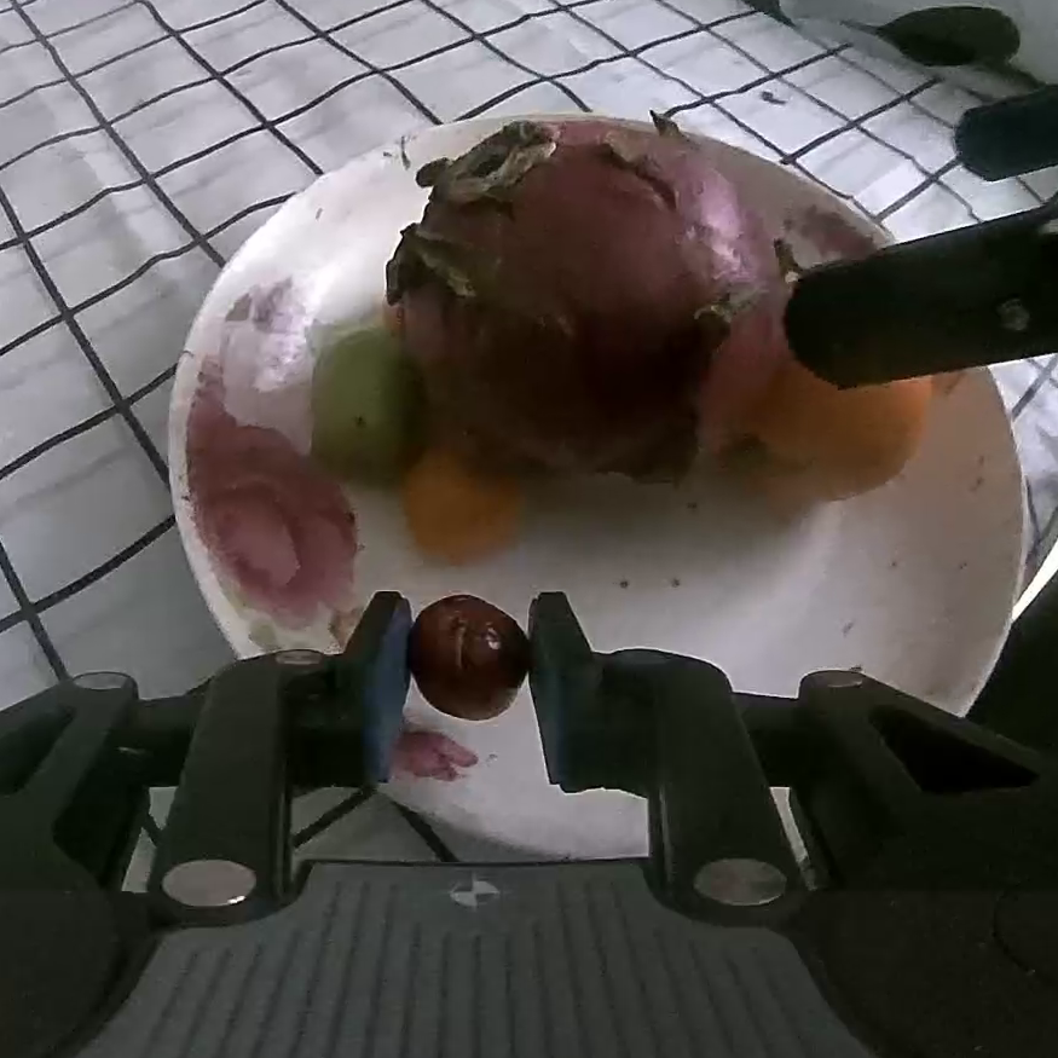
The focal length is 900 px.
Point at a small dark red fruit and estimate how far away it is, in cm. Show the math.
Pixel: (466, 654)
Edges: (452, 716), (484, 600)
Size in pixels = √((484 − 452)² + (716 − 600)²) = 120 px
Real size ≈ 1.9 cm
Depth = focal length × real size ÷ size in pixels = 900 × 1.9 ÷ 120 = 14.2 cm
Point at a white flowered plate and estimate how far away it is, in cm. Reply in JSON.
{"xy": [842, 595], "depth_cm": 19.6}
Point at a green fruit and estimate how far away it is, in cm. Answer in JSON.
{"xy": [364, 398], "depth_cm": 19.5}
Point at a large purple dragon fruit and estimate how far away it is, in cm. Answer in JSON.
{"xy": [587, 319], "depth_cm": 14.8}
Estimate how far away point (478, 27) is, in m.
0.33
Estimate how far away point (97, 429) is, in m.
0.22
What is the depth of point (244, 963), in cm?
5.1
